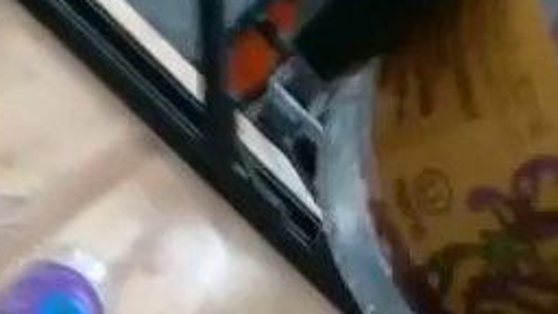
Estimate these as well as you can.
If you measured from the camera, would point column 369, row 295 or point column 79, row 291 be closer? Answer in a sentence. Comparing point column 369, row 295 and point column 79, row 291, the smaller distance from the camera belongs to point column 369, row 295.
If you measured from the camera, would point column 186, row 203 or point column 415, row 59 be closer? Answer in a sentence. Comparing point column 186, row 203 and point column 415, row 59, the smaller distance from the camera belongs to point column 415, row 59.
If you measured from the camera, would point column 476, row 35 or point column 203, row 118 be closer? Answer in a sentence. Comparing point column 476, row 35 and point column 203, row 118, the smaller distance from the camera belongs to point column 476, row 35.
